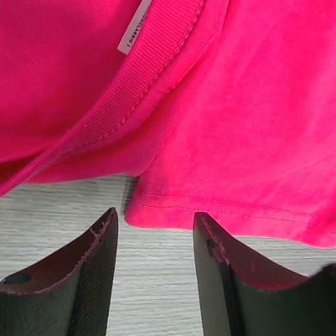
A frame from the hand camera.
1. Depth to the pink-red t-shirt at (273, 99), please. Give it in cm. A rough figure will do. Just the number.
16
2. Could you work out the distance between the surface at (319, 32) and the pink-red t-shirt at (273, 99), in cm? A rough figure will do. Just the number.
3
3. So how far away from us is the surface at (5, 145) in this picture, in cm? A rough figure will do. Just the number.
12
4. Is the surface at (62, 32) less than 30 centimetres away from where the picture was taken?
Yes.
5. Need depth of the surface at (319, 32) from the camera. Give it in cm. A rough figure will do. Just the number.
14
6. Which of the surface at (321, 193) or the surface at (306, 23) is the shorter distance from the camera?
surface at (306, 23)
